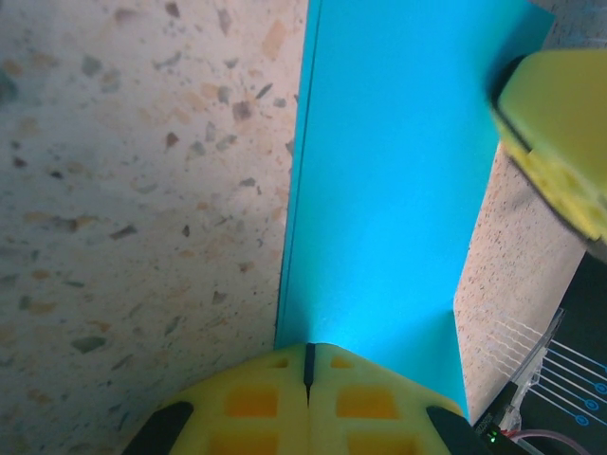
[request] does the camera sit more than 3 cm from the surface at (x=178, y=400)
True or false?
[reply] true
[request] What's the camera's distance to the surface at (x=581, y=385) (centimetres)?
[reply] 57.4 cm
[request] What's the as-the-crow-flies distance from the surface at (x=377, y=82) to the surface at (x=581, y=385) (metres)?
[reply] 0.711 m
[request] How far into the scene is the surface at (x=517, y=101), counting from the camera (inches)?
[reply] 3.8 in
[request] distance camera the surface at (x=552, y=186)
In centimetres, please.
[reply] 11.4 cm
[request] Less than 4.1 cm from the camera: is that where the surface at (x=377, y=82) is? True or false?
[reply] false
